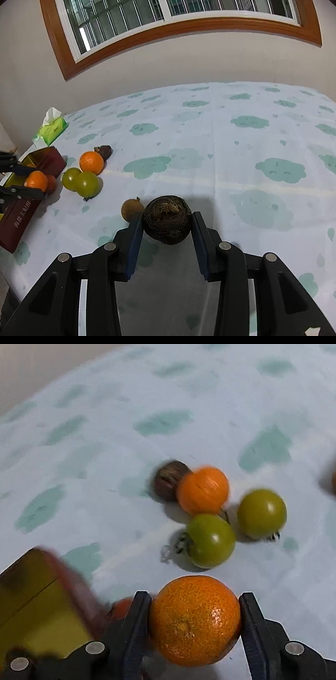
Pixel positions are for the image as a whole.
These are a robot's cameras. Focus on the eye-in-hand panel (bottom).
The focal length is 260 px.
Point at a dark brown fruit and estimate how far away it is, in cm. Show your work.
Position in the image: (169, 479)
Opposite edges: (160, 499), (178, 461)
Apparent span = √((178 - 160)² + (499 - 461)²) = 42 px
Real span ≈ 3.6 cm
Distance = focal length · real span / apparent span = 260 · 3.6 / 42 = 22.3 cm
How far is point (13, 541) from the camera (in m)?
0.226
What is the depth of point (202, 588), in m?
0.108
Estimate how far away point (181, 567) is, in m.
0.192
